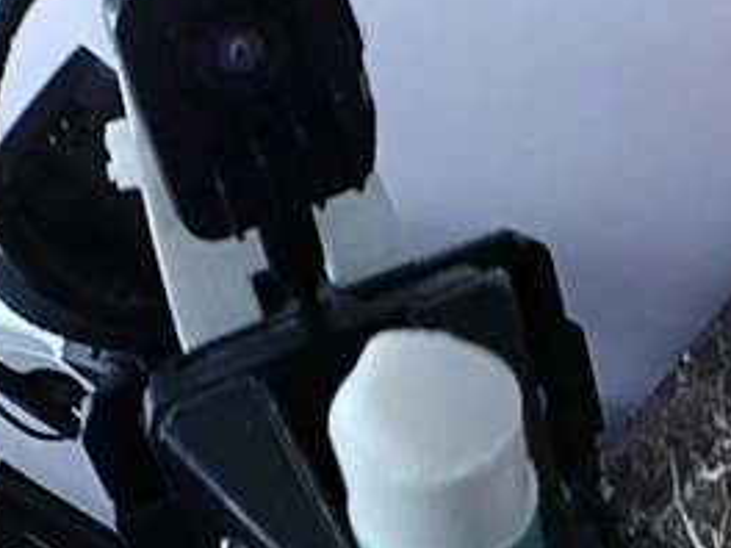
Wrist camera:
- deeper of pixel <593, 480> and pixel <258, 444>: pixel <593, 480>
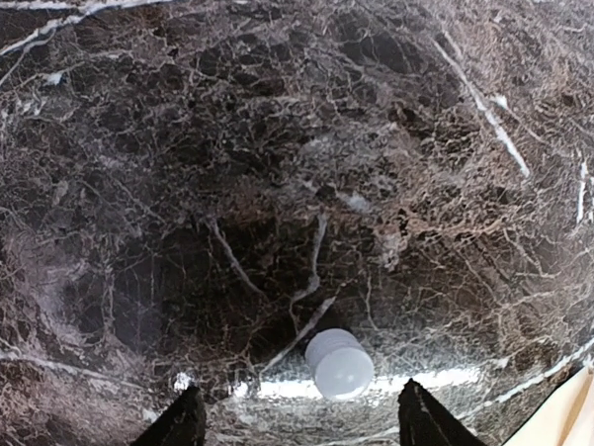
- deeper of pixel <95, 176> and pixel <473, 293>: pixel <473, 293>
